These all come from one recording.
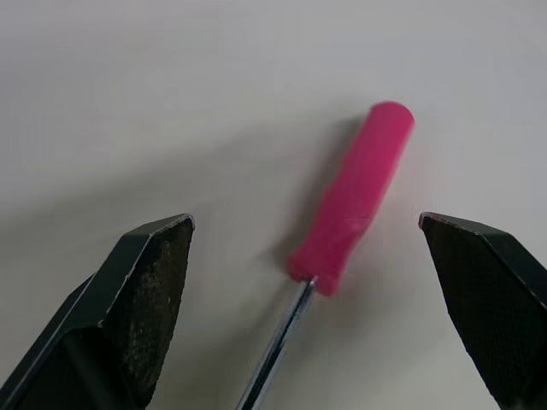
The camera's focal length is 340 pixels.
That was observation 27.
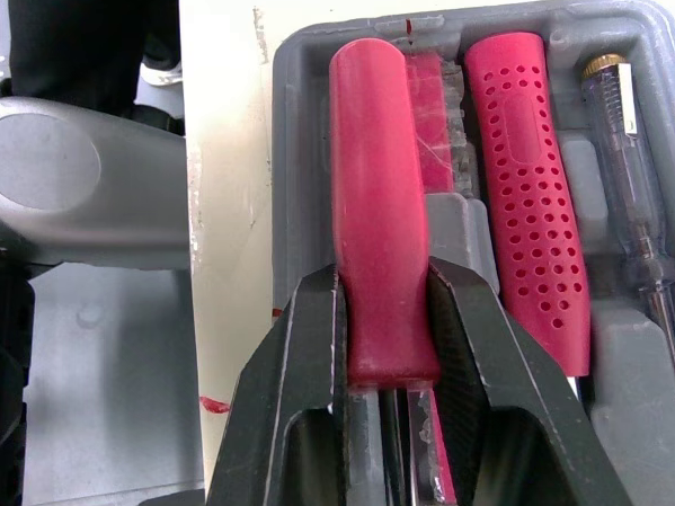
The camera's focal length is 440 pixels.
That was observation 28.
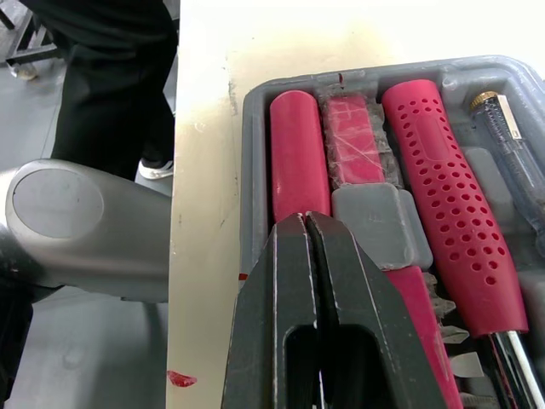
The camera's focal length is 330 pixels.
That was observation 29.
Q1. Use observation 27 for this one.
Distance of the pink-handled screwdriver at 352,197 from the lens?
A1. 12.3 centimetres

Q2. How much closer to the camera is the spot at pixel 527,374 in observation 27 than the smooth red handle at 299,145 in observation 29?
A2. 6.5 centimetres

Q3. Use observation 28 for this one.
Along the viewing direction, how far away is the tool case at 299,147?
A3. 13.3 centimetres

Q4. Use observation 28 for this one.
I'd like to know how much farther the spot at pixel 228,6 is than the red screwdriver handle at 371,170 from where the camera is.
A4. 6.9 centimetres

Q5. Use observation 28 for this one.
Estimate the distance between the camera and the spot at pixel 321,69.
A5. 13.8 centimetres

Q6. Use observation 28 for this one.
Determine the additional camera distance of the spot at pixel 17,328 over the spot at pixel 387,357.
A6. 17.0 centimetres

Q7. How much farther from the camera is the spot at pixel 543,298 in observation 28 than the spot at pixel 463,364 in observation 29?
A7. 2.1 centimetres

